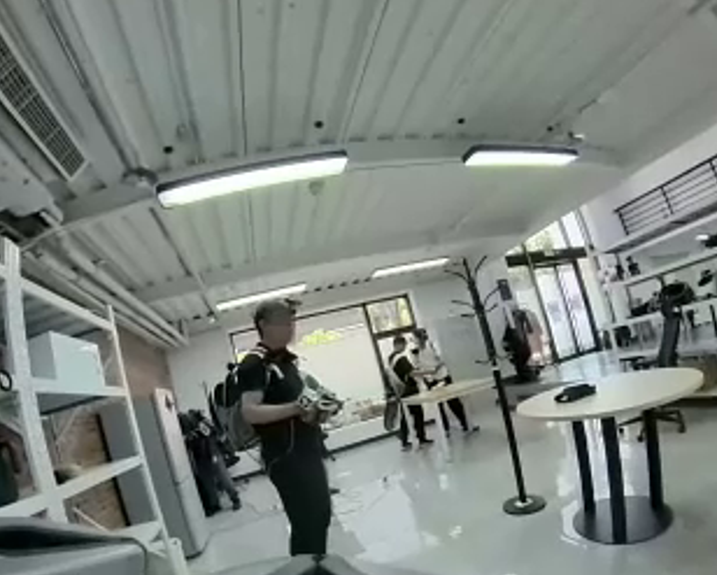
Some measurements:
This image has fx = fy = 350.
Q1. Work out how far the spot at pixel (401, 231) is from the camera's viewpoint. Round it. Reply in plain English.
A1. The spot at pixel (401, 231) has a depth from the camera of 15 ft.

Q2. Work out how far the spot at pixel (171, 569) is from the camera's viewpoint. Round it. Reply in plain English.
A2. The spot at pixel (171, 569) has a depth from the camera of 5 ft.

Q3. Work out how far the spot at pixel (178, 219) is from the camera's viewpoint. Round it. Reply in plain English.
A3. The spot at pixel (178, 219) has a depth from the camera of 9 ft.

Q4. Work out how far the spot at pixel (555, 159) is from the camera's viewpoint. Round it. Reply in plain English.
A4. The spot at pixel (555, 159) has a depth from the camera of 9 ft.

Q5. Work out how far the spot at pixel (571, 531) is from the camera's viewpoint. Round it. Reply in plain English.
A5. The spot at pixel (571, 531) has a depth from the camera of 5 ft.

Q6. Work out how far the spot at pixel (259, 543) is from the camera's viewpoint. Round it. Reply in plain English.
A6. The spot at pixel (259, 543) has a depth from the camera of 7 ft.

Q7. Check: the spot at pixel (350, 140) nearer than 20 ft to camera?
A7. Yes

